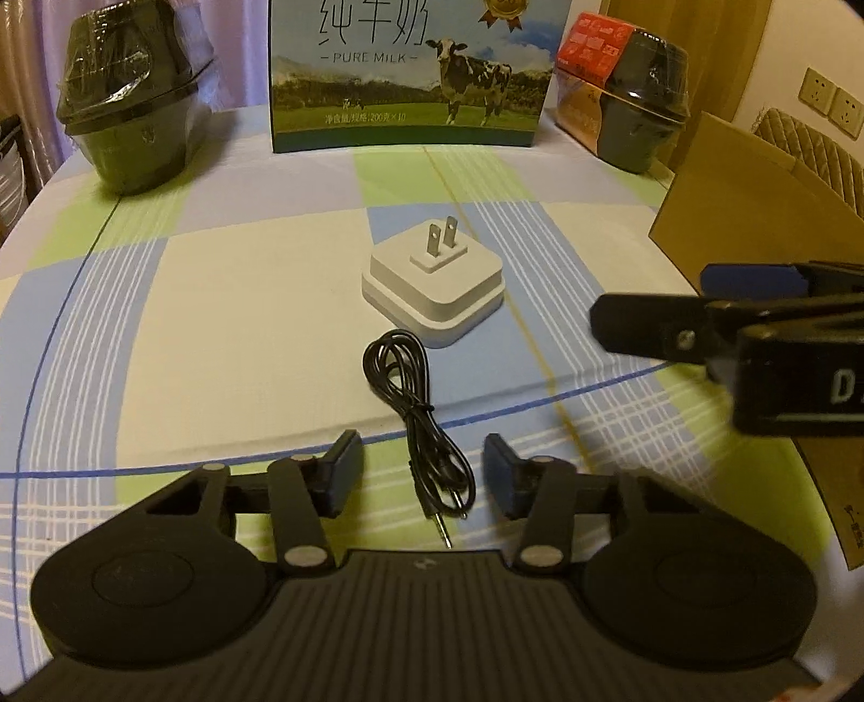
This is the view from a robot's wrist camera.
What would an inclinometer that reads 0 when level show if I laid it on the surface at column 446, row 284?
approximately 5 deg
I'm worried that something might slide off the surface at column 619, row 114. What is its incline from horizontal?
approximately 77 deg
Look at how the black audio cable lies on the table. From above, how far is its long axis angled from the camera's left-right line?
approximately 64 deg
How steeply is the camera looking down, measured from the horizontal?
approximately 51 deg
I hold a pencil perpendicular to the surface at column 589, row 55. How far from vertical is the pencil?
approximately 77 deg
